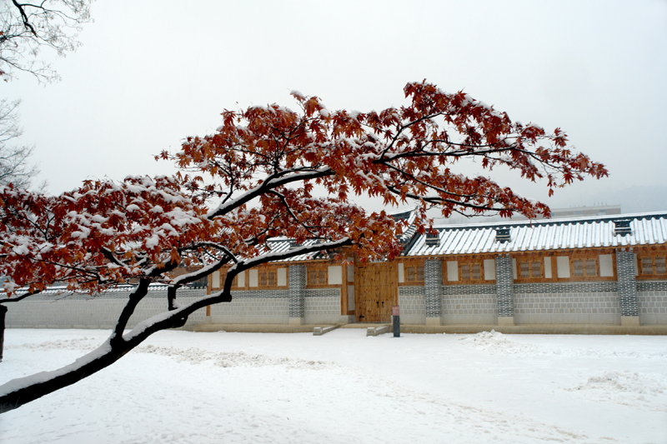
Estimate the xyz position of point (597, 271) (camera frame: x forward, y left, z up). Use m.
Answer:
(16.27, -9.67, -1.80)

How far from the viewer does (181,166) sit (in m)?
5.30

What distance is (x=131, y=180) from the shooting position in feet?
16.7

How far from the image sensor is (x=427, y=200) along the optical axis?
5527 mm

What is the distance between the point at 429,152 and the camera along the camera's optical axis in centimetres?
501

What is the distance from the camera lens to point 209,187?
6.70 m

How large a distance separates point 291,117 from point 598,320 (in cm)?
1578

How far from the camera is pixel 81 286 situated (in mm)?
5844

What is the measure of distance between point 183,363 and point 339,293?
9.05 m

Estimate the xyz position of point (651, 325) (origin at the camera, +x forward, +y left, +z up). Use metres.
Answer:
(15.34, -10.99, -3.57)

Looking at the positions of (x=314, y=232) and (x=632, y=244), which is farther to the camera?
(x=632, y=244)

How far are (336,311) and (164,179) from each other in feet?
49.9

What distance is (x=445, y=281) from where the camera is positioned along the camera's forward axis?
18.3 metres

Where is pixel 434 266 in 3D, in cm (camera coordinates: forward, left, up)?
(1806, -412, -180)

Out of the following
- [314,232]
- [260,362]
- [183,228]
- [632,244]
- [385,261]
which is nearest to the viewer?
[183,228]

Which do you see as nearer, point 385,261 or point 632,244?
point 632,244

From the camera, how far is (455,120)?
192 inches

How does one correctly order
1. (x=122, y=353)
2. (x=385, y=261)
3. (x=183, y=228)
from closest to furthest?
(x=183, y=228) < (x=122, y=353) < (x=385, y=261)

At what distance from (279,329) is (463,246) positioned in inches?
348

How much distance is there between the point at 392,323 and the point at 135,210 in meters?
16.0

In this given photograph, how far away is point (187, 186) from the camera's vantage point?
6598 mm

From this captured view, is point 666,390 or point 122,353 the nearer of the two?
point 122,353

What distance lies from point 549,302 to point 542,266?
136 cm
